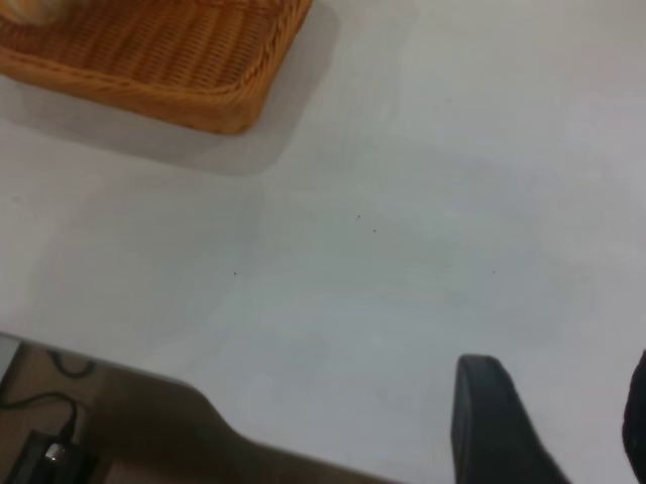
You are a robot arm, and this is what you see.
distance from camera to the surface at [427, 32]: 54.6 cm
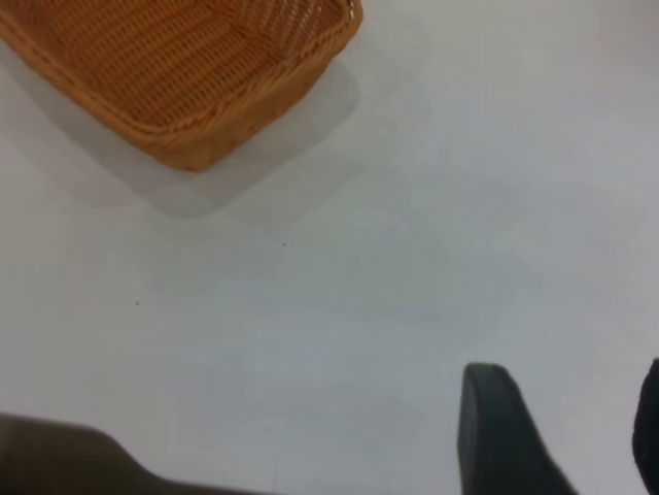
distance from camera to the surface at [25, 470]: 38.4 cm
